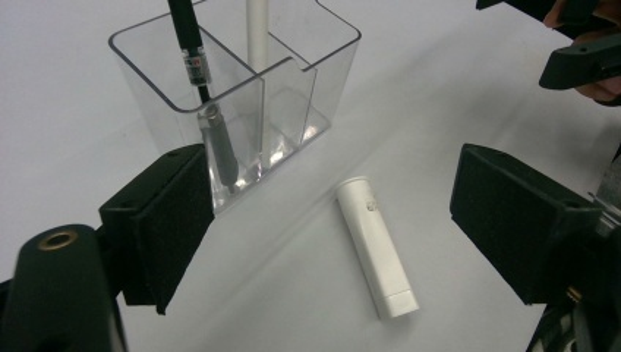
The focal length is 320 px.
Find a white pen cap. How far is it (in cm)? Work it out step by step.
Pixel: (377, 257)
Endpoints: (351, 178), (400, 316)
Size in the image = sqrt((400 - 351)^2 + (316 - 178)^2) = 146 px
True size ≈ 9.0 cm
Distance = focal length * true size / size in the image = 320 * 9.0 / 146 = 19.7 cm
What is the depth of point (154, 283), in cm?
7.2
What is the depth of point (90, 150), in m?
0.23
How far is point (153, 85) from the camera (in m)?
0.13
